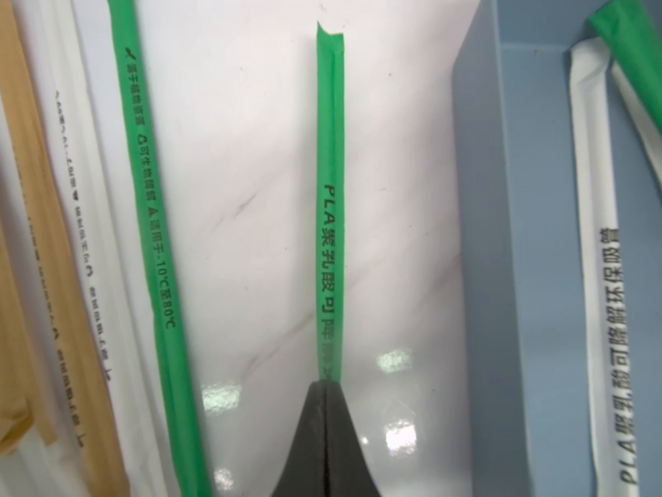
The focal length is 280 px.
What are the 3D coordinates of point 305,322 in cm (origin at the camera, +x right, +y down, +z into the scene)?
(-1.0, 2.8, 11.3)

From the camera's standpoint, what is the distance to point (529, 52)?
0.129 metres

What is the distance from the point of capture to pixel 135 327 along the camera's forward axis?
0.109 meters

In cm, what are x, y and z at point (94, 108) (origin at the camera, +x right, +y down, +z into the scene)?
(-10.2, -5.6, 11.7)

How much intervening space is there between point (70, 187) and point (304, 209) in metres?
0.096

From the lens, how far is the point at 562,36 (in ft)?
0.417

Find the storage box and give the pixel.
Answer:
[492, 257]

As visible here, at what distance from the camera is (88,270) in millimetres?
106

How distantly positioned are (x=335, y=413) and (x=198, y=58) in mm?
144

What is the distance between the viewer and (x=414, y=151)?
124mm

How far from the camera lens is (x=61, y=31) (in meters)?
0.119

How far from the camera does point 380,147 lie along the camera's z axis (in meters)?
0.123

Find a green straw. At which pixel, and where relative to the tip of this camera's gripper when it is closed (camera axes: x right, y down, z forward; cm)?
(331, 193), offset (0.1, -6.9, 1.3)

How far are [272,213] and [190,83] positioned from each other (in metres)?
0.067

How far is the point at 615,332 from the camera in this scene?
11.7 centimetres

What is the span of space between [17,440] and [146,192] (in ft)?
0.288
